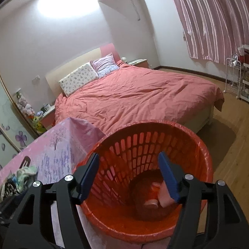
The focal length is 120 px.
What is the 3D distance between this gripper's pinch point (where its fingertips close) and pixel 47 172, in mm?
264

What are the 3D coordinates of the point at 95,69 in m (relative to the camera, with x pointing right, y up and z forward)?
(-0.559, 1.037, 2.023)

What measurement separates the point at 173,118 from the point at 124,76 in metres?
1.186

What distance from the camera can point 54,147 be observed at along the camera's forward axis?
0.324 m

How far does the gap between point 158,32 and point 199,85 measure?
7.730 ft

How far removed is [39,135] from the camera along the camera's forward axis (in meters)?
2.094

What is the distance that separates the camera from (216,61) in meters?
1.372

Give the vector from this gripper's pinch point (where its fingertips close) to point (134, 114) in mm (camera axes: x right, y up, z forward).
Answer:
(58, 104, 645)

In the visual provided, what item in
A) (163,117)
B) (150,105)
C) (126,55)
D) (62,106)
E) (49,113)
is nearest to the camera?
(163,117)

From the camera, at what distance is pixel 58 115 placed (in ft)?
4.430

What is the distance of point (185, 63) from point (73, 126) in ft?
8.862

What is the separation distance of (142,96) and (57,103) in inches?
59.65

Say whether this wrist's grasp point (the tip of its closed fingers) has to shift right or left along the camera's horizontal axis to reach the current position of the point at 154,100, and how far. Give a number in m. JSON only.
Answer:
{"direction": "right", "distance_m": 0.206}

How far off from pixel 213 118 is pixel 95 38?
2.493 m

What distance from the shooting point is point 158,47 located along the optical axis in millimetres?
2483

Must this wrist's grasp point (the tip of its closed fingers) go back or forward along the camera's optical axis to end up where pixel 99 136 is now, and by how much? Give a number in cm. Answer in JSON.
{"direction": "forward", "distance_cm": 42.1}

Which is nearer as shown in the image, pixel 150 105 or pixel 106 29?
pixel 150 105

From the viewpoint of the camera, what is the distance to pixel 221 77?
153.5cm

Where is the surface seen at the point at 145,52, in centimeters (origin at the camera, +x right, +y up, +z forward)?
(49.8, 180.3, 251.6)

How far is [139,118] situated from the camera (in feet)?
2.357

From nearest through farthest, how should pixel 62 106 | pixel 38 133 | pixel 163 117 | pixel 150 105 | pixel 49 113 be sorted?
pixel 163 117 < pixel 150 105 < pixel 62 106 < pixel 49 113 < pixel 38 133

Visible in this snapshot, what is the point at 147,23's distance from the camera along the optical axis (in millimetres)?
2169

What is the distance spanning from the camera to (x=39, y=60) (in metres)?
1.581

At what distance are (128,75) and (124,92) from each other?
54.1 centimetres

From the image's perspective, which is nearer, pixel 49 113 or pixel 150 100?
pixel 150 100

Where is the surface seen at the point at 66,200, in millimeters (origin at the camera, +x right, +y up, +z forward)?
(-35, -45, 54)

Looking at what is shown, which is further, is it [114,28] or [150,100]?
[114,28]
